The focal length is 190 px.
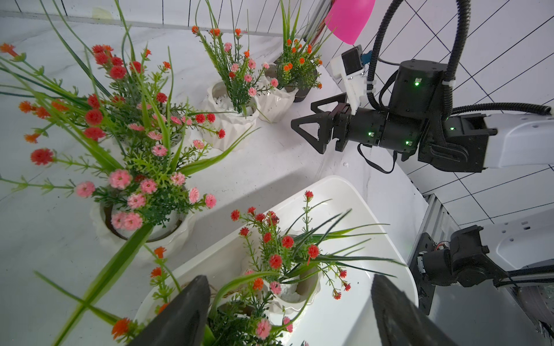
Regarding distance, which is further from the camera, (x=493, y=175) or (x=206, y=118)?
(x=493, y=175)

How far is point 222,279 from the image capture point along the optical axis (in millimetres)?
260

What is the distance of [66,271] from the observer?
0.198 metres

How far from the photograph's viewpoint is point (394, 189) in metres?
0.564

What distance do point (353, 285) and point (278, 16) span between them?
2.353 feet

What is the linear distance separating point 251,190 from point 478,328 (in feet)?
2.061

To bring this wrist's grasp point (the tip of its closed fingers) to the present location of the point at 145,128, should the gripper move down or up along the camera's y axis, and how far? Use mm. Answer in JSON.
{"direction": "up", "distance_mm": 86}

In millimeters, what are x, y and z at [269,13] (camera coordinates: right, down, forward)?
(-47, -450, 581)

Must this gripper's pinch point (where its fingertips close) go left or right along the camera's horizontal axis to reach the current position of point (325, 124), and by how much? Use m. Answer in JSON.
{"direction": "right", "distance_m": 0.062}

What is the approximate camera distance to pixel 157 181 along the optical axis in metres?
0.135

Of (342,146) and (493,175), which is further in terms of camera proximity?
(493,175)

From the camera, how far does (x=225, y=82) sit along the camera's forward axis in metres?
0.278

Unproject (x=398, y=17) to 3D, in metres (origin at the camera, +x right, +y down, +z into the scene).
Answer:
(0.326, -0.425, 0.562)

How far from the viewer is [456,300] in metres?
0.472

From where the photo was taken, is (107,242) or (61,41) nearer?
(107,242)

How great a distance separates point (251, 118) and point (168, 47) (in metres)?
0.251

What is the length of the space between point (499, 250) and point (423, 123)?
26.4 centimetres

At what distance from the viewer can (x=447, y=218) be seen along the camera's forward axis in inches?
24.18

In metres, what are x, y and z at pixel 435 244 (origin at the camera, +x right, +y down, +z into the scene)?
(0.401, 0.176, 0.520)

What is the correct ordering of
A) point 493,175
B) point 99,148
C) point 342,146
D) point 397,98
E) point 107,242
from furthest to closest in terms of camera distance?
point 493,175 > point 342,146 > point 397,98 > point 107,242 > point 99,148

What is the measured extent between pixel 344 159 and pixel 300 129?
0.212 metres

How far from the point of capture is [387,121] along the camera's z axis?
0.999 feet

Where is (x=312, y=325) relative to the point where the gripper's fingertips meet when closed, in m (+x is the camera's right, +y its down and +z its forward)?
(0.040, 0.163, 0.197)

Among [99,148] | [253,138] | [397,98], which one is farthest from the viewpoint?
[253,138]

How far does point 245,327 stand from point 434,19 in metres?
0.747

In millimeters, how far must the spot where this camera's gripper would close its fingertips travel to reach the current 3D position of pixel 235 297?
97

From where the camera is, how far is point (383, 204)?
50.8cm
